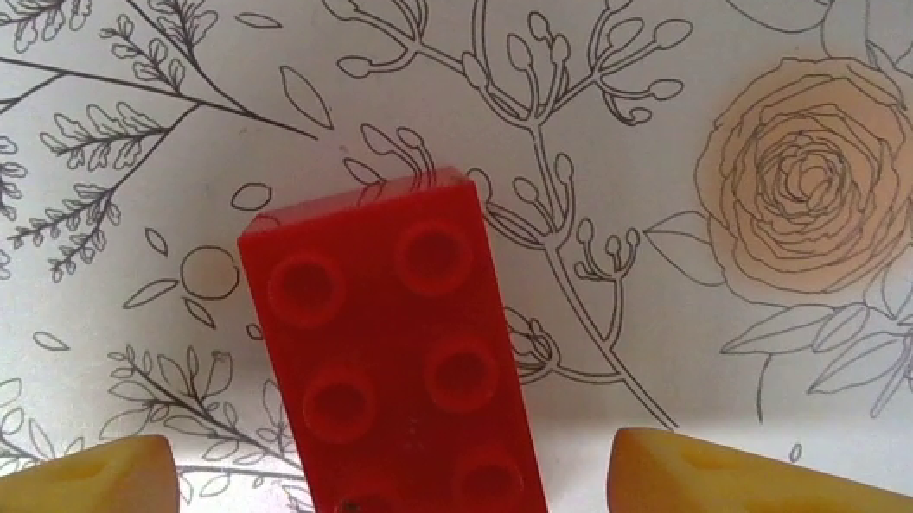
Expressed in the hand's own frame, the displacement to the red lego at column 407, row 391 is 0.1in right, 0.5in up and 0.0in forward.
